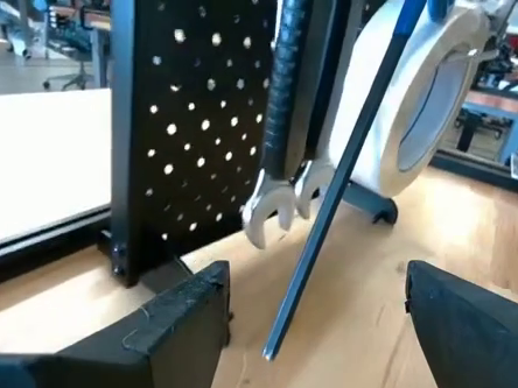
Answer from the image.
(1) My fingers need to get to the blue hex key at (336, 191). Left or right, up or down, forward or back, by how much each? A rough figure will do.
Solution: Approximately 1 cm right, 2 cm up and 3 cm forward.
